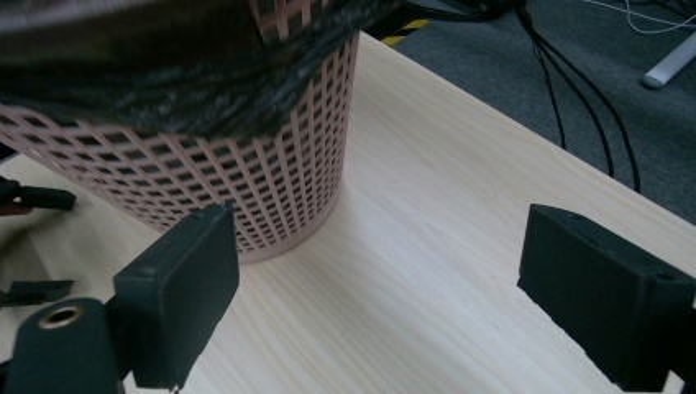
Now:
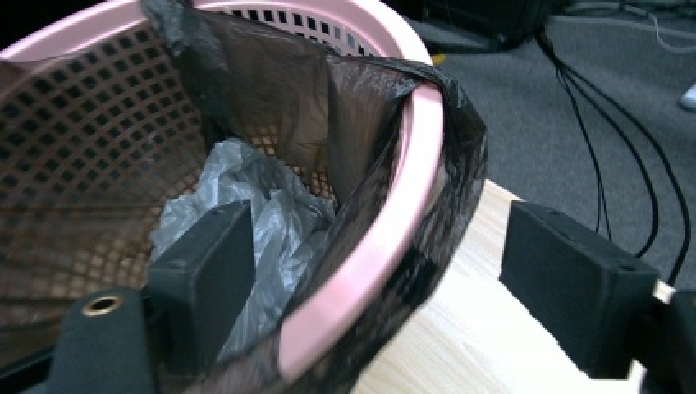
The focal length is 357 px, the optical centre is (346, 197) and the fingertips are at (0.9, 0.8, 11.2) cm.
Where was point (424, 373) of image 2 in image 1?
[395, 255]
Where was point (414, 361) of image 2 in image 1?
[376, 236]
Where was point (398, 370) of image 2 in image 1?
[360, 245]
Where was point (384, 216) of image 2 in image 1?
out of view
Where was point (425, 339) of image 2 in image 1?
[387, 217]
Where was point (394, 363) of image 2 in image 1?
[351, 234]
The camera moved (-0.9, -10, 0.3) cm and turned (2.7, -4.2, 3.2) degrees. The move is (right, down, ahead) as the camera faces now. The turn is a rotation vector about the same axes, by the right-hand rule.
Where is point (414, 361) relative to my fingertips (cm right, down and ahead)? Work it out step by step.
Match in image 1: (376, 236)
Lens distortion: small
With the camera's turn undone = (376, 236) rotated by (-2.7, 4.2, -3.2) degrees = (405, 251)
Disparity in y = 251 − 361 = -110 px
Pixels from centre = 251 − 197 = 54 px
Depth = (focal length × move down − pixels from centre × move ahead) / disparity = (357 × (-10) − 54 × 0.3) / (-110) = (-3570 − 16.2) / (-110) = -3586.2 / (-110) = 32.6 cm
Right of the camera = (x − centre x) × depth / focal length = (414 − 346) × 32.6 / 357 = 6.2 cm
Down from the camera = (y − centre y) × depth / focal length = (361 − 197) × 32.6 / 357 = 15.0 cm
From the fingertips = (right, down, depth) − fingertips = (6.2, 15.0, 32.6) − (0.9, 0.8, 11.2) = (5.3, 14.2, 21.4) cm
Between the fingers? no
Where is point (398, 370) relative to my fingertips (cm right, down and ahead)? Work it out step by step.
Match in image 1: (360, 245)
Lens distortion: small
With the camera's turn undone = (360, 245) rotated by (-2.7, 4.2, -3.2) degrees = (390, 261)
Disparity in y = 261 − 370 = -109 px
Pixels from centre = 261 − 197 = 64 px
Depth = (focal length × move down − pixels from centre × move ahead) / disparity = (357 × (-10) − 64 × 0.3) / (-109) = (-3570 − 19.2) / (-109) = -3589.2 / (-109) = 32.9 cm
Right of the camera = (x − centre x) × depth / focal length = (398 − 346) × 32.9 / 357 = 4.8 cm
Down from the camera = (y − centre y) × depth / focal length = (370 − 197) × 32.9 / 357 = 15.9 cm
From the fingertips = (right, down, depth) − fingertips = (4.8, 15.9, 32.9) − (0.9, 0.8, 11.2) = (3.9, 15.1, 21.7) cm
Between the fingers? no
